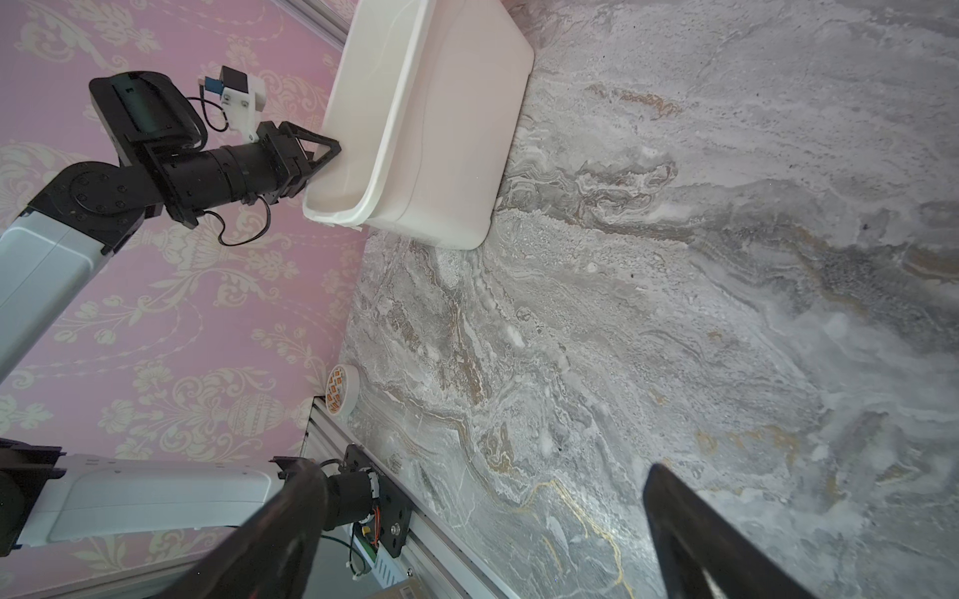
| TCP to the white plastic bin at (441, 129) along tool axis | 34.5 cm |
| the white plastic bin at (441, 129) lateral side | left |
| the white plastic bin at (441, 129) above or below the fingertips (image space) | above |
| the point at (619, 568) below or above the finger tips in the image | below |
